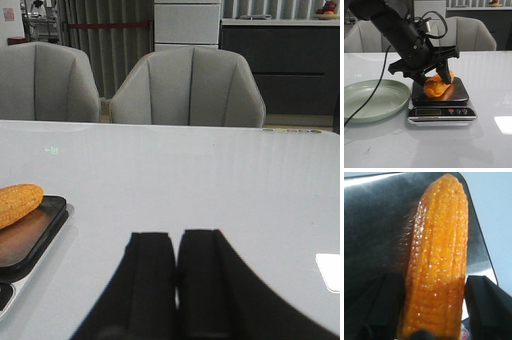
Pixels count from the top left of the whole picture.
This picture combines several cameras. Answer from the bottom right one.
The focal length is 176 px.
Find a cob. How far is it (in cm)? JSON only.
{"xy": [435, 280], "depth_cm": 10.2}
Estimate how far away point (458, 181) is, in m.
0.132
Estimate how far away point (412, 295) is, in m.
0.102
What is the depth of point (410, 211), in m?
0.150
